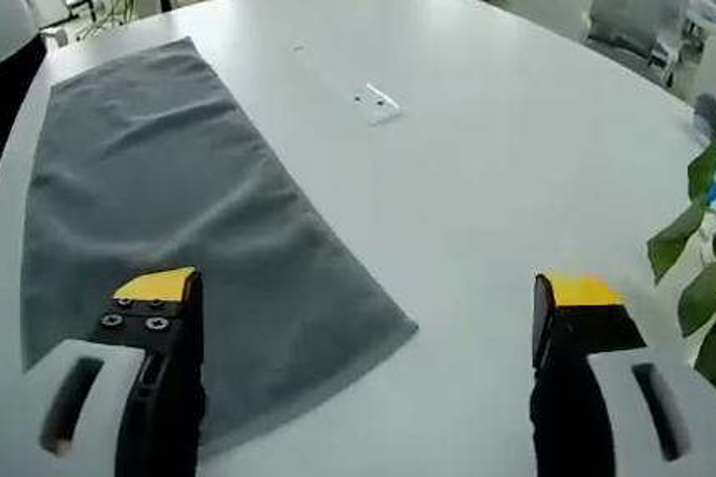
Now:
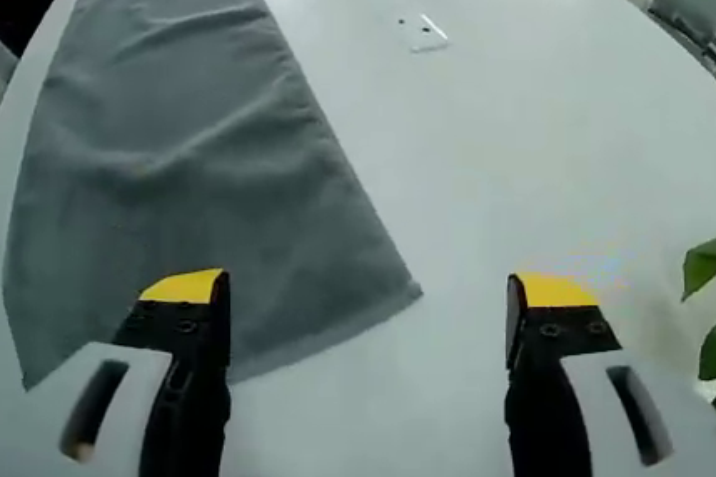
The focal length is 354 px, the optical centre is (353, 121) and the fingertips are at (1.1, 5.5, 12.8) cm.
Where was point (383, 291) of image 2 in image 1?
[382, 332]
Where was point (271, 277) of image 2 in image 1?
[281, 336]
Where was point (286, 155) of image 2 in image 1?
[276, 231]
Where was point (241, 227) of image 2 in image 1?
[245, 298]
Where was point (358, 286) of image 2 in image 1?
[359, 331]
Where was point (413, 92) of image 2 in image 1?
[377, 161]
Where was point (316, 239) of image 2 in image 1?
[314, 298]
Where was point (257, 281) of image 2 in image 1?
[269, 340]
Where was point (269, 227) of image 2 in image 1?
[270, 294]
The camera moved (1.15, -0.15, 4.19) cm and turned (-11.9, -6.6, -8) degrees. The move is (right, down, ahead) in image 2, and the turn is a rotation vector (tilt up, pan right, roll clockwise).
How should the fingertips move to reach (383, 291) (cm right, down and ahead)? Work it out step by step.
Match in image 1: (382, 332)
Lens distortion: too large to triangulate
Depth by eye: about 21.3 cm
Right of the camera: about 1.9 cm
Down from the camera: about 11.2 cm
Offset = (right, down, depth) - fingertips = (1.9, 11.2, 21.3) - (1.1, 5.5, 12.8) = (0.8, 5.7, 8.5) cm
Between the fingers? no
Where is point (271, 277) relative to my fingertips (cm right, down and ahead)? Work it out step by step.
Match in image 1: (281, 336)
Lens distortion: too large to triangulate
Depth by eye: about 21.5 cm
Right of the camera: about -5.5 cm
Down from the camera: about 10.5 cm
Offset = (right, down, depth) - fingertips = (-5.5, 10.5, 21.5) - (1.1, 5.5, 12.8) = (-6.6, 5.0, 8.7) cm
Between the fingers? no
